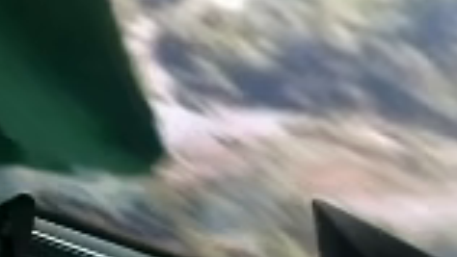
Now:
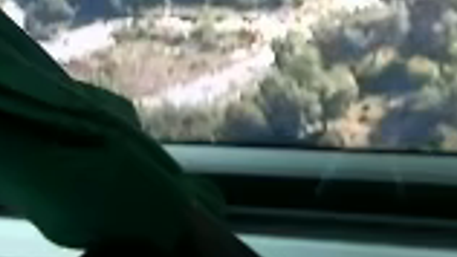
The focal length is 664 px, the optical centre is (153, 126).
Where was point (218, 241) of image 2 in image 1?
on the gripper
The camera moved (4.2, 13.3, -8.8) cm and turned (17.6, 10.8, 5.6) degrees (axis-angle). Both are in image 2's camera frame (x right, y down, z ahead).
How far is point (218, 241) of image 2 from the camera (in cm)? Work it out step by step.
Match in image 1: it moves with the camera, so can't triangulate
Depth ≈ 13.4 cm
